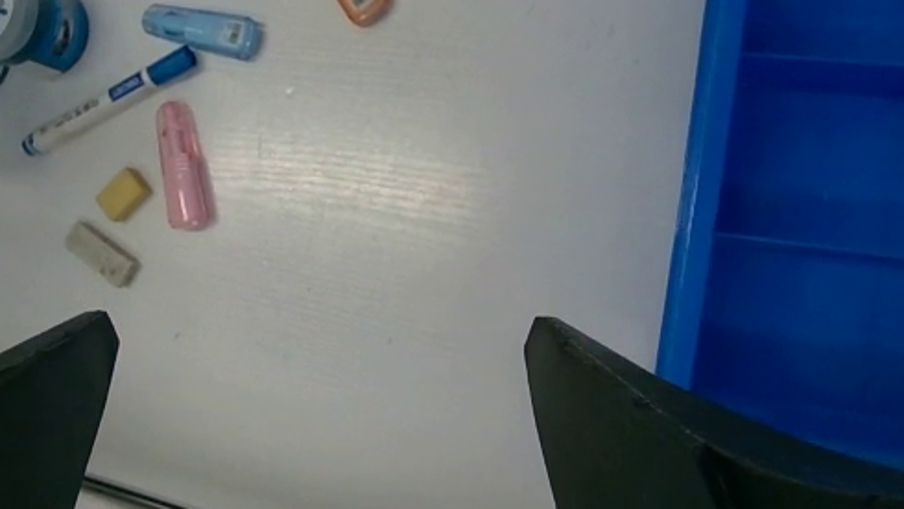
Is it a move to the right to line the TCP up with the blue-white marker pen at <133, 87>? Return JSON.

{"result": false}

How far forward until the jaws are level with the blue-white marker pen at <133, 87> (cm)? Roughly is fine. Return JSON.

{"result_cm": 30}

